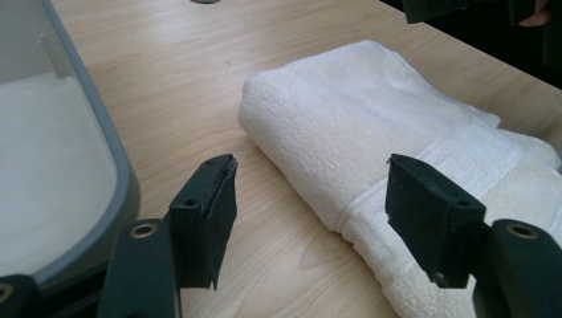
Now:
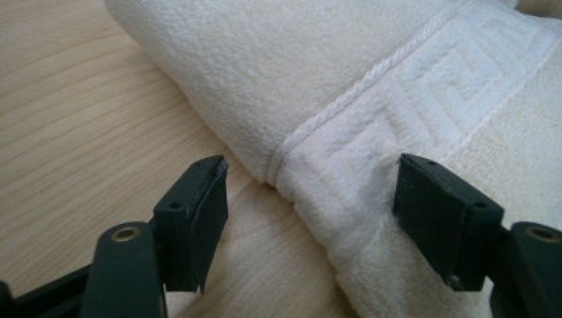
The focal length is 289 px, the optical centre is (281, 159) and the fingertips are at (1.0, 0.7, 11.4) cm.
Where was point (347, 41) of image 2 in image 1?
[385, 152]
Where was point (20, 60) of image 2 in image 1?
[175, 144]
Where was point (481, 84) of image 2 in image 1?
[469, 178]
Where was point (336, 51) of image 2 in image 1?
[379, 156]
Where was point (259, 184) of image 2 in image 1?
[327, 231]
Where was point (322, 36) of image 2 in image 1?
[371, 148]
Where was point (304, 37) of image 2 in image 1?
[361, 148]
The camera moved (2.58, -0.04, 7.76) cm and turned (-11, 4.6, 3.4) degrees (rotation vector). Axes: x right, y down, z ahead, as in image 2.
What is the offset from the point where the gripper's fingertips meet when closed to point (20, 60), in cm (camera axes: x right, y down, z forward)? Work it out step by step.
Match in image 1: (175, 144)
Lens distortion: small
With the camera's turn undone = (175, 144) rotated by (11, -4.6, -3.4) degrees = (142, 93)
Shift in x = 142 - 20 = 122 px
Pixels from centre = 142 - 281 = -139 px
Depth = (focal length × move right - pixels from centre × move ahead) / shift = (289 × 2.58 - (-139) × 7.76) / 122 = (745.62 - (-1078.64)) / 122 = 1824.26 / 122 = 15.0 cm
Right of the camera ≈ -13.7 cm
Down from the camera ≈ -5.2 cm
Offset = (right, down, depth) - fingertips = (-13.7, -5.2, 15.0) - (1.0, 0.7, 11.4) = (-14.7, -5.9, 3.6) cm
Between the fingers? no
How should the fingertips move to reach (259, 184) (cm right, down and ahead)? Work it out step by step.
Match in image 1: (327, 231)
Lens distortion: small
With the camera's turn undone = (327, 231) rotated by (11, -4.6, -3.4) degrees = (305, 172)
Shift in x = 305 - 259 = 46 px
Pixels from centre = 305 - 281 = 24 px
Depth = (focal length × move right - pixels from centre × move ahead) / shift = (289 × 2.58 - 24 × 7.76) / 46 = (745.62 - 186.24) / 46 = 559.38 / 46 = 12.2 cm
Right of the camera = (x - centre x) × depth / focal length = (259 - 281) × 12.2 / 289 = -0.9 cm
Down from the camera = (y - centre y) × depth / focal length = (184 - 159) × 12.2 / 289 = 1.1 cm
Offset = (right, down, depth) - fingertips = (-0.9, 1.1, 12.2) - (1.0, 0.7, 11.4) = (-1.9, 0.4, 0.8) cm
Between the fingers? maybe
